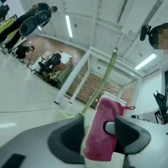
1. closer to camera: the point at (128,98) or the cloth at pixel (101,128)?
I'd say the cloth at pixel (101,128).
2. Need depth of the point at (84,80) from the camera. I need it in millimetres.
Maybe 1199 mm.
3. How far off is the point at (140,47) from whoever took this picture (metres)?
I'd say 1.757 m.
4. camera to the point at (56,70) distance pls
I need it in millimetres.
That's 3220 mm.
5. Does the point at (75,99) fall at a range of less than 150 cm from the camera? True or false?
False.
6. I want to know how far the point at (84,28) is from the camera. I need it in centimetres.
262.5 cm.
